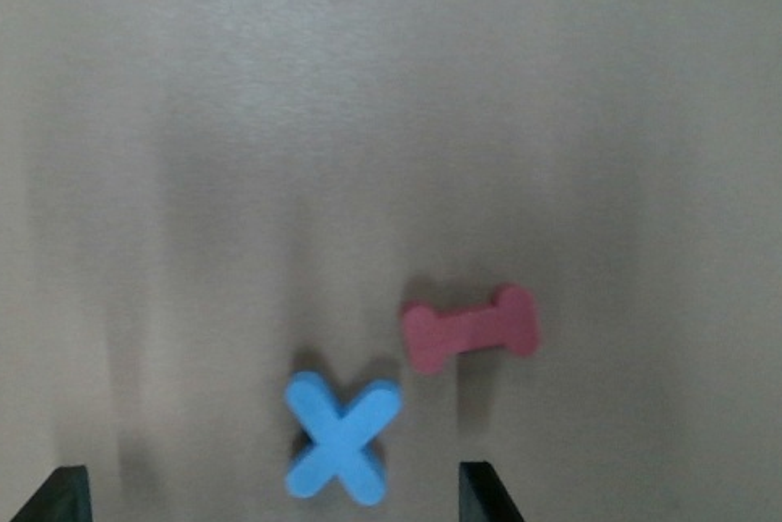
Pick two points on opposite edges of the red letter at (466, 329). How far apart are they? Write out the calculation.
Actual span ≈ 3.4 cm
Edges: (402, 340), (537, 317)
Span in the image = √((537 - 402)² + (340 - 317)²) = 137 px
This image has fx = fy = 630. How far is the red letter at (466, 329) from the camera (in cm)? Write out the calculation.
Depth = focal length × actual span / span in the image = 630 × 3.4 / 137 = 15.6 cm
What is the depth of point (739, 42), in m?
0.150
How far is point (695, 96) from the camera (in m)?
0.152
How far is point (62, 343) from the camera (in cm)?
16.5
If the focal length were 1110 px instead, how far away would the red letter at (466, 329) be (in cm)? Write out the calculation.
Depth = focal length × actual span / span in the image = 1110 × 3.4 / 137 = 27.5 cm
